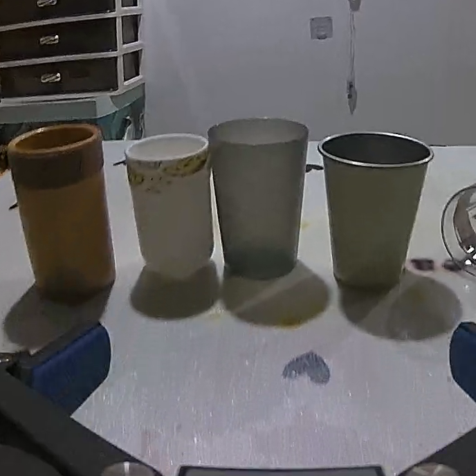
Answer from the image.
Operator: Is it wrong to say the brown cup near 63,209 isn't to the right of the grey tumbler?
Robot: no
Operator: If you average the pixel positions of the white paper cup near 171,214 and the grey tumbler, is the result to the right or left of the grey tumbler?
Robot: left
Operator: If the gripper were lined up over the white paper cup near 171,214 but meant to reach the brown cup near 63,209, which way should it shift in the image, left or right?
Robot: left
